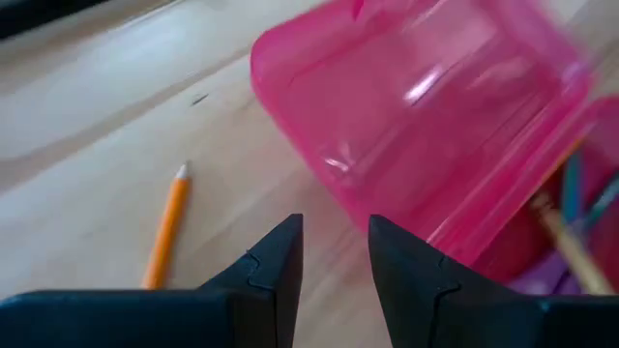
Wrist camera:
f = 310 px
3D dist the point at <488, 146> to the point at <176, 267>: 8.6 inches
depth reading for the orange pencil at <166, 227>: 6.3 inches
depth offset the point at <488, 146> relative to the point at <378, 322>: 2.5 inches
the point at <413, 140> depth value: 8.5 inches
